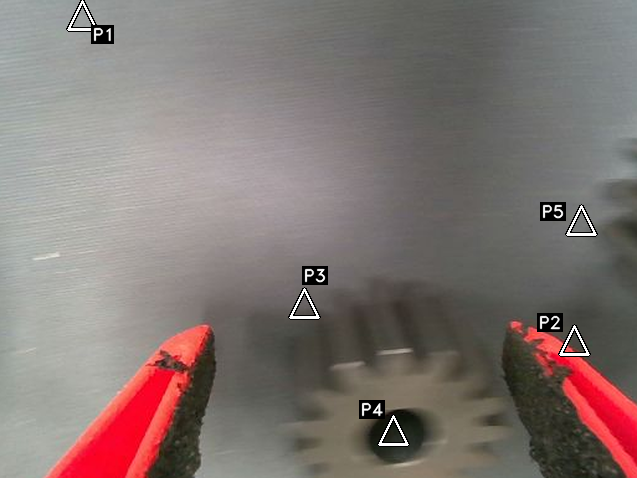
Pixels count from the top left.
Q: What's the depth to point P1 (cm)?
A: 7.8 centimeters
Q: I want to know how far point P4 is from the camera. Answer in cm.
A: 10.0 centimeters
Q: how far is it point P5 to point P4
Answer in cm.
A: 6.0 centimeters
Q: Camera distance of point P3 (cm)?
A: 10.7 centimeters
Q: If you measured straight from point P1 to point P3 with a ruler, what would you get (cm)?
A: 7.0 centimeters
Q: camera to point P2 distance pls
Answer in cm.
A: 11.7 centimeters
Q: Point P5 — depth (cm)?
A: 10.2 centimeters
